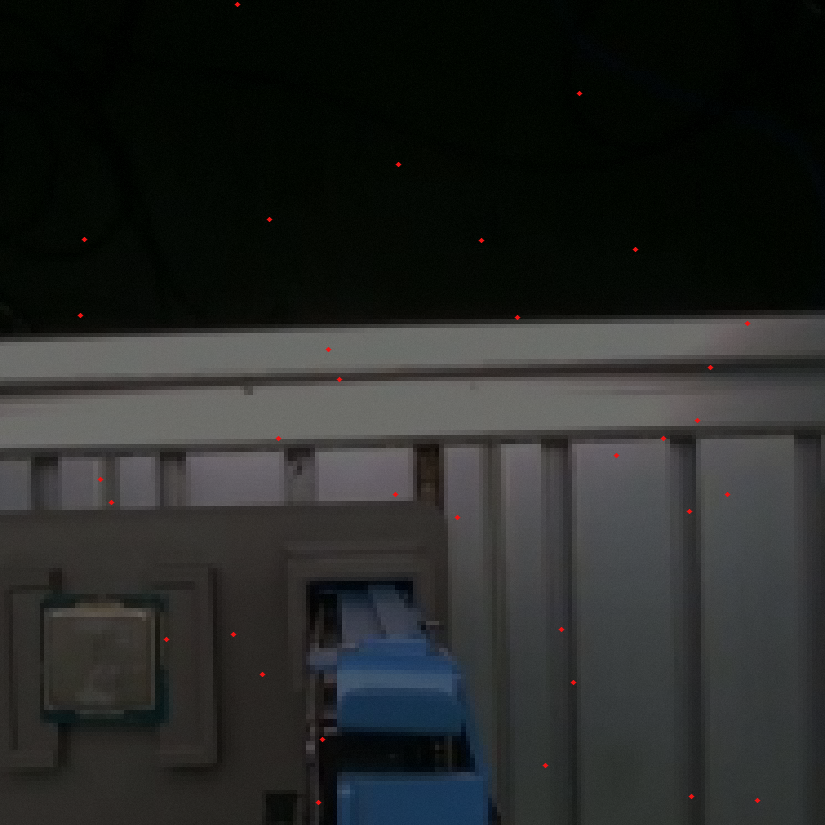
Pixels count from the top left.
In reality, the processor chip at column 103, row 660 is 0.036m wide.
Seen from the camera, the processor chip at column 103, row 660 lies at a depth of 0.262m.
